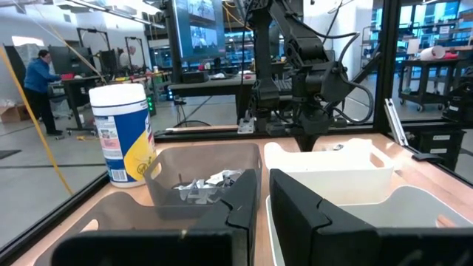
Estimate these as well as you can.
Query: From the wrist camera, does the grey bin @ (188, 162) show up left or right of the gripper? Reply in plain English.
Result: In the photo, the grey bin @ (188, 162) is found to the left of the gripper.
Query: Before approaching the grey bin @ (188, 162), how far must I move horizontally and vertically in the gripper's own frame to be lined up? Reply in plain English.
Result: In gripper coordinates, pointing the fingers straight at the grey bin @ (188, 162) calls for a shift of 114 millimeters left and 163 millimeters down.
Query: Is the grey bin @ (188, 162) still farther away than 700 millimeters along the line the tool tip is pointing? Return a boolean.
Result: False
